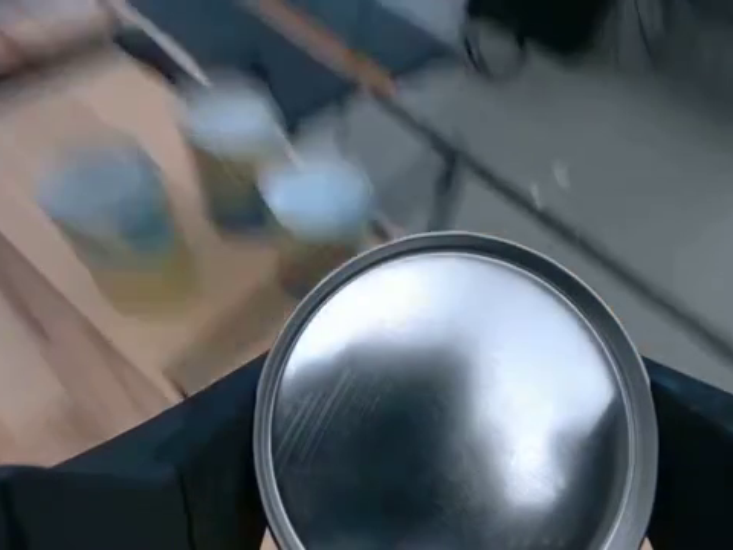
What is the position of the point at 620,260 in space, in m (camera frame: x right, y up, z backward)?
(0.864, 0.049, -1.613)

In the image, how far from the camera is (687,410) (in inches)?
2.77

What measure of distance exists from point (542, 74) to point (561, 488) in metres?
2.418

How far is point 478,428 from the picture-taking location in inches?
3.31

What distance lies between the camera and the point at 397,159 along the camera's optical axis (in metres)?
1.778

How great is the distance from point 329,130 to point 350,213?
5.279ft

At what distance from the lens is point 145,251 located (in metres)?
0.314

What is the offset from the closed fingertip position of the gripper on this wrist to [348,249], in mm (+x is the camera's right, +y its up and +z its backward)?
(-29, 35, -213)

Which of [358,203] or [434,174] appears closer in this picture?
[358,203]

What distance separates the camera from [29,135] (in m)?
0.453

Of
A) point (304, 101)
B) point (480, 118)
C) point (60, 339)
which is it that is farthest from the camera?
point (480, 118)

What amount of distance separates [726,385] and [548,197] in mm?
817

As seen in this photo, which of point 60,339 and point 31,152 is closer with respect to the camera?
point 60,339

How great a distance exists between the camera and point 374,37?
83.22 inches

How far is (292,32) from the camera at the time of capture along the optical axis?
6.646 feet

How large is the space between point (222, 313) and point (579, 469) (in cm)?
32.0

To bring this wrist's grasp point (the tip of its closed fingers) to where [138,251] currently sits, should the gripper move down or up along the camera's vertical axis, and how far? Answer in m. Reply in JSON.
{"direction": "up", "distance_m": 0.033}

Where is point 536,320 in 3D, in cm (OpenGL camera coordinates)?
(3.2, -0.8, -9.0)

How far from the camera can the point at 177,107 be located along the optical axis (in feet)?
1.605

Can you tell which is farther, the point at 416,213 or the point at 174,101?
the point at 416,213

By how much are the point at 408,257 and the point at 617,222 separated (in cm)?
185.5

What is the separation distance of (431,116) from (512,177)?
1.358 ft

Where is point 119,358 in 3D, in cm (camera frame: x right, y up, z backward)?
(-18.8, -6.4, -39.1)

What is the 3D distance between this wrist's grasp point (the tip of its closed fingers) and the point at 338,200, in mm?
213

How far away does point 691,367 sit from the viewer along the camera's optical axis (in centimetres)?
140.3

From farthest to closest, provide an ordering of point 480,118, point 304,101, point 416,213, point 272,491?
point 480,118 > point 304,101 > point 416,213 > point 272,491

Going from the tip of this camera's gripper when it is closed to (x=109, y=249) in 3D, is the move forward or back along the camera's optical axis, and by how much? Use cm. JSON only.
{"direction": "forward", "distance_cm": 18.7}
